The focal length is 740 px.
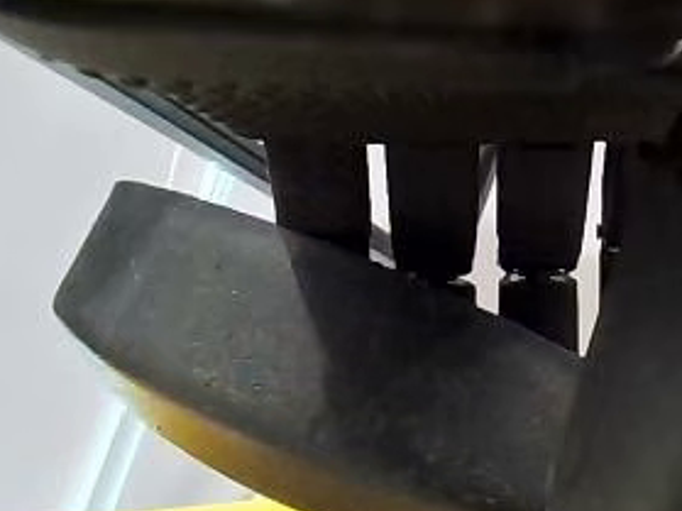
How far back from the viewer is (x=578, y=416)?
77 millimetres

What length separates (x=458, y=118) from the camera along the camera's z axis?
0.246ft

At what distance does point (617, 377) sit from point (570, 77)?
30 mm

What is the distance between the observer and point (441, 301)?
0.391 feet

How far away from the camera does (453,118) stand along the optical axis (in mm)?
75

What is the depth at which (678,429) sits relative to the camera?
0.062 meters

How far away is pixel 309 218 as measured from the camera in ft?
0.412

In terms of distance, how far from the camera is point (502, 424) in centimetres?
10.9

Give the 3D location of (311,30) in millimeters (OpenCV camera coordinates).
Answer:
(-2, -18, 61)

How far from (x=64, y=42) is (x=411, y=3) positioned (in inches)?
1.21

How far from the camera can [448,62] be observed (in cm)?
6.1

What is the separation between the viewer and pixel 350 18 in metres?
0.059

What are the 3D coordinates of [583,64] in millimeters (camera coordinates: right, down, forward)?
(20, -16, 59)

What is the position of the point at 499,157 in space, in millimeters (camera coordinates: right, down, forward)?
(28, -17, 130)
